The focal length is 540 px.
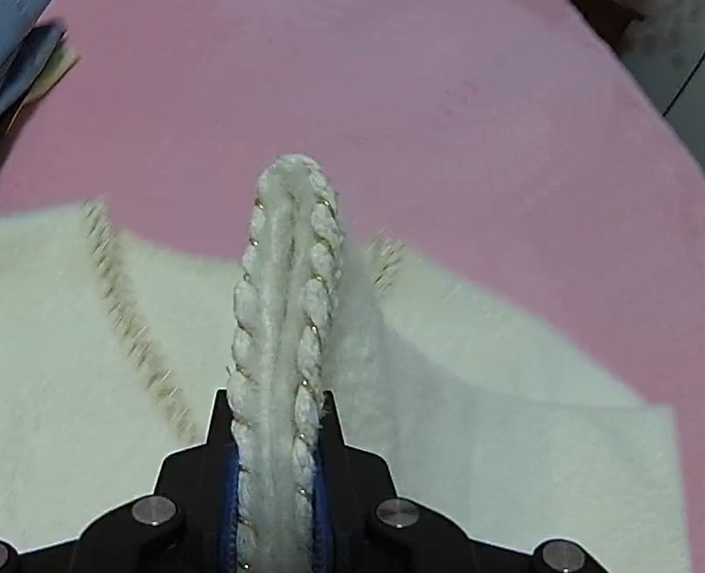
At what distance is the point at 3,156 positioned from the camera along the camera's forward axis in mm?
317

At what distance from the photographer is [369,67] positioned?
0.53 m

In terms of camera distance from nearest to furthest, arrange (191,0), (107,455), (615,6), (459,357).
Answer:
1. (107,455)
2. (459,357)
3. (191,0)
4. (615,6)

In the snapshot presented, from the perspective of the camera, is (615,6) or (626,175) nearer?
(626,175)

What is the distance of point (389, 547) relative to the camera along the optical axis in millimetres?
73

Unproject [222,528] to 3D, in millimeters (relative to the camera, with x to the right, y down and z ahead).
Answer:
(-19, 37, 75)

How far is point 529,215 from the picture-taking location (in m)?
0.46

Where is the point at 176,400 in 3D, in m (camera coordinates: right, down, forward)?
(-0.087, 0.058, 0.258)

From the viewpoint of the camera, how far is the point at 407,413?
0.29 m

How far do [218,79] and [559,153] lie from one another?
35.7 cm

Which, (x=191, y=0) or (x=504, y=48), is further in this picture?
(x=504, y=48)

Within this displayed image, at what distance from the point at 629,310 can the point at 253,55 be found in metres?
0.41

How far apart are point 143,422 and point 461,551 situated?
212 mm

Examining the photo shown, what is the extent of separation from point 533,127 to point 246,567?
566 mm

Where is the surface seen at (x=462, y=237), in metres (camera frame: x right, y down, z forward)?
(0.084, -0.037, 0.407)

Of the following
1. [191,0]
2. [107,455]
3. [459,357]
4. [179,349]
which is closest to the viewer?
[107,455]

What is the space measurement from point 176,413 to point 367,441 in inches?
5.65

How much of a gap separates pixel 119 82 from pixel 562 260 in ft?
1.31

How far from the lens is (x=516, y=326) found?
1.177 ft

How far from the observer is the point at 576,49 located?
79.6 centimetres

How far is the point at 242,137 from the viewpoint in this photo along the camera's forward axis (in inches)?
15.81

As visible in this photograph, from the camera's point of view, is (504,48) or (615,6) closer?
(504,48)

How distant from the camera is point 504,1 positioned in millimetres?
825
